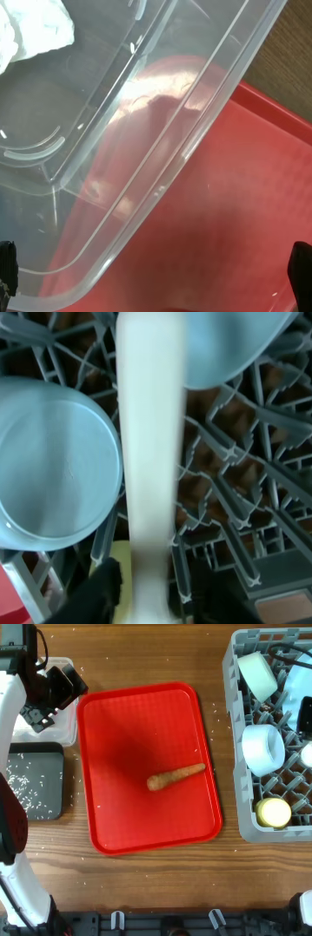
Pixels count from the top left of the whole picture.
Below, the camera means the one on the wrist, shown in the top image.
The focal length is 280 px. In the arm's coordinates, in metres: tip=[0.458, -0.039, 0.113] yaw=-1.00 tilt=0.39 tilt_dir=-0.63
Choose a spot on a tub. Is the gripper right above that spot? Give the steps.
Tub: pixel (163, 113)
Going straight down, the gripper lands at: (136, 228)
Gap right in the picture: about 0.052 m
Gap up in the picture: about 0.027 m
Picture right, in the arm's axes = (cos(yaw), sin(yaw)) = (cos(-1.00), sin(-1.00)) = (0.540, -0.841)
Picture up, in the arm's axes = (-sin(yaw), cos(yaw)) = (0.841, 0.540)
Move = gap right * picture right + gap up * picture up = 0.052 * (0.540, -0.841) + 0.027 * (0.841, 0.540) = (0.051, -0.029) m
New position = tip + move = (0.458, -0.039) + (0.051, -0.029) = (0.509, -0.068) m
Distance to move = sqrt(0.051^2 + (-0.029)^2) = 0.059 m
Lined up (within 0.02 m)? 0.059 >= 0.02, so no
